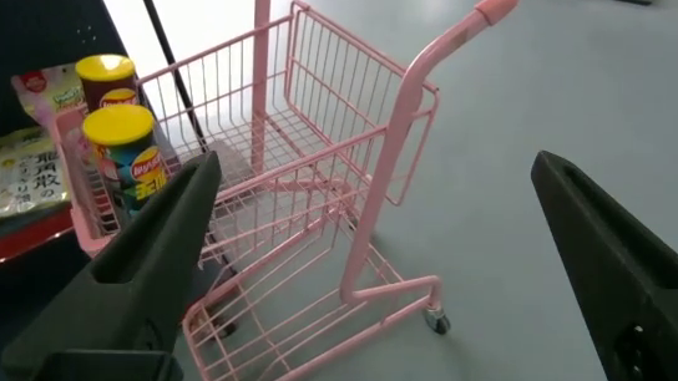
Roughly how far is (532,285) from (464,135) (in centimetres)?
68.3

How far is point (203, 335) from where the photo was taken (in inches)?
40.51

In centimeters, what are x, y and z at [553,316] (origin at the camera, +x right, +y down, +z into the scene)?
(59.9, 35.4, 114.7)

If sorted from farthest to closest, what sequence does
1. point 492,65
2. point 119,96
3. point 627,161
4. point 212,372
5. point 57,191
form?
point 492,65 > point 627,161 > point 212,372 > point 57,191 > point 119,96

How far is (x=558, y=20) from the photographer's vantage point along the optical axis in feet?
7.690

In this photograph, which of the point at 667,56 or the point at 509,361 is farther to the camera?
the point at 667,56

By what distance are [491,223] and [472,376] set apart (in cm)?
51.3

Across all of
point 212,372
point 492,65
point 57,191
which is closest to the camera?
point 57,191

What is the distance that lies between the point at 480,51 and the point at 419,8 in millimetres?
663

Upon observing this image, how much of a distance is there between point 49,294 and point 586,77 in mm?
2286

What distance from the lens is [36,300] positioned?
41.03 inches

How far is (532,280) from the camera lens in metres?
1.223

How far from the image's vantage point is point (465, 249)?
129.8 cm

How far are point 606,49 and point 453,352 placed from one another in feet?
6.340

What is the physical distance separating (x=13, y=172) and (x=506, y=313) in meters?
1.223

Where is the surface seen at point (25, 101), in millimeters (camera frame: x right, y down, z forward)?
(-561, -160, 726)

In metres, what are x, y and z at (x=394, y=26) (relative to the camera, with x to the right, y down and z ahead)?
(0.322, -0.969, 2.393)

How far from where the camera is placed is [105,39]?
2.920ft

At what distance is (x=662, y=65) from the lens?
2032 millimetres

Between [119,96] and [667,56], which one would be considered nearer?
[119,96]

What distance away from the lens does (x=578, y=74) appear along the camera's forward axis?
1978mm

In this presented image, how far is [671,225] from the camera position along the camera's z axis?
4.456ft

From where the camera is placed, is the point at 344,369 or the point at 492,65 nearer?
the point at 344,369
